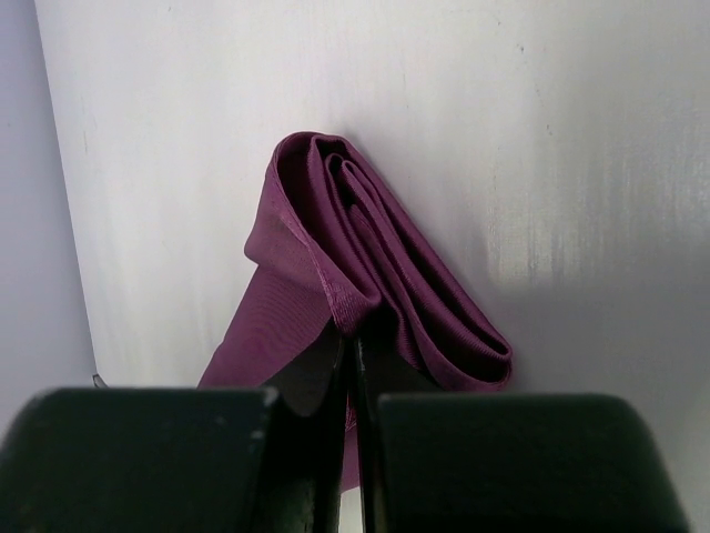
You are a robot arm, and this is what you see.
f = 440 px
The surface at (186, 157) is at a depth of 268 mm.
Ranking the surface at (548, 19) and the surface at (44, 330) by depth, the farther comes out as the surface at (44, 330).
The z-distance from the camera to the surface at (43, 178) is 641 mm.
The surface at (527, 28) appears at a camera distance of 99 mm.
The depth at the surface at (545, 319) is 107 mm.
Relative to the camera, the surface at (285, 121) sits at a depth of 180 mm.
The direct distance between the surface at (545, 319) and the surface at (43, 178) works out to 755 mm.
